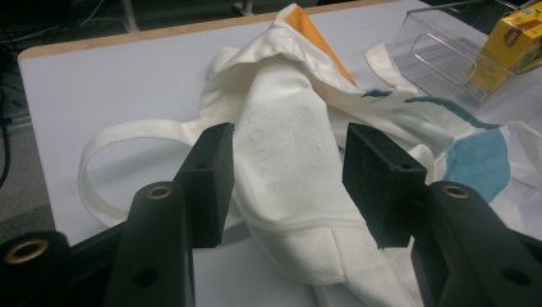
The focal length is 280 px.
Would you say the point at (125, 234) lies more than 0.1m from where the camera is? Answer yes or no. No.
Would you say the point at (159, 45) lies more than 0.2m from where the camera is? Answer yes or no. Yes.
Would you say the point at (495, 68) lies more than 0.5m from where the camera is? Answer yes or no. No.
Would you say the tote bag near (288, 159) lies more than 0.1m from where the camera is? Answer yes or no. Yes.
